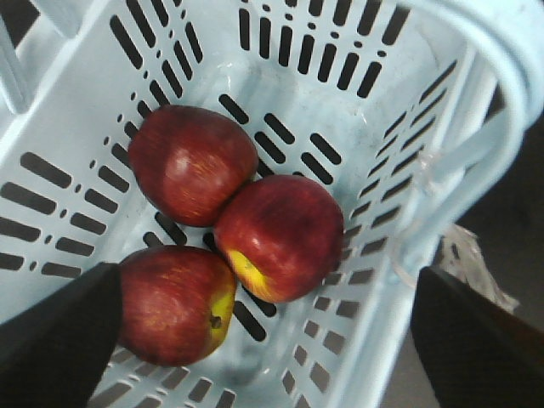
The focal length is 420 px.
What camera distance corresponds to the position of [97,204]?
0.276 metres

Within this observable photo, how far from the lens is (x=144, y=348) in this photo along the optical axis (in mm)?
230

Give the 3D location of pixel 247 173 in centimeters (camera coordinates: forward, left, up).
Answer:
(27.6, 1.7, 1.0)

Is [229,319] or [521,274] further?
[521,274]

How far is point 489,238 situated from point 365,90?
15.0 centimetres

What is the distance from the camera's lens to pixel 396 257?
0.532 ft

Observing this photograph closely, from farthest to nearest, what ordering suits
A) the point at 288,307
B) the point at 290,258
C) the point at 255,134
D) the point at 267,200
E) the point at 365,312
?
the point at 255,134 > the point at 288,307 > the point at 267,200 > the point at 290,258 > the point at 365,312

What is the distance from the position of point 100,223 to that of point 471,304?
251 millimetres

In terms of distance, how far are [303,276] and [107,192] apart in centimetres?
14.2

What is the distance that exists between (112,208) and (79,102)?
9.6 cm

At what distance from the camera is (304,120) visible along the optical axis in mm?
348

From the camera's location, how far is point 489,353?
8.4 centimetres

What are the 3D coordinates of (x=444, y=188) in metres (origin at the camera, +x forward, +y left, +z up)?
(0.167, -0.067, 0.000)

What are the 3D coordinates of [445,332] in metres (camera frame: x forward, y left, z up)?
(0.103, -0.041, -0.035)

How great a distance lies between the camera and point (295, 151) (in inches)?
13.29

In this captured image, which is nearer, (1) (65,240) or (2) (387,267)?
(2) (387,267)

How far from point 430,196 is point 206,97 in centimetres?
22.2

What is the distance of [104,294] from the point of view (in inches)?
3.87

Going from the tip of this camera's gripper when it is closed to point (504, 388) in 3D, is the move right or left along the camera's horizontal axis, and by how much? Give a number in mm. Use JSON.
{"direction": "right", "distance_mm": 42}

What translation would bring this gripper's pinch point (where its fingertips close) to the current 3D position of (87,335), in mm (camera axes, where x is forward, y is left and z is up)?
(-29, 40, -1)

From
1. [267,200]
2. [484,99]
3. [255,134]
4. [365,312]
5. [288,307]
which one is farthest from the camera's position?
[255,134]

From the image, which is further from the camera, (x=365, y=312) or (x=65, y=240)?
(x=65, y=240)

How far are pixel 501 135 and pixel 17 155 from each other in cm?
19.3

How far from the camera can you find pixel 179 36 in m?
0.287

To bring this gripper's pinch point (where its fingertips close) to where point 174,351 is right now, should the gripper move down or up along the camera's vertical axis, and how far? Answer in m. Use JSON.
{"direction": "down", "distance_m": 0.059}

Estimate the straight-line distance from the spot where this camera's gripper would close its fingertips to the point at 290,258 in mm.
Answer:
110

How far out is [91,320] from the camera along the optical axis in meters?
0.093
